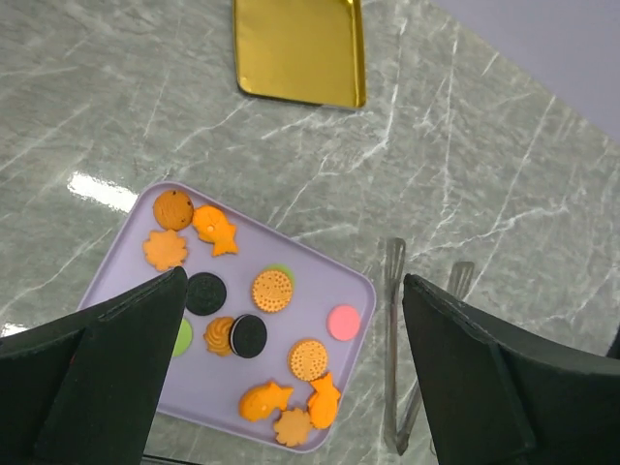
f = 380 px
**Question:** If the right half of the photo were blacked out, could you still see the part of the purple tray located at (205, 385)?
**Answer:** yes

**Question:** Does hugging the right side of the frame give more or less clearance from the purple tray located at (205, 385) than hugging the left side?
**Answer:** more

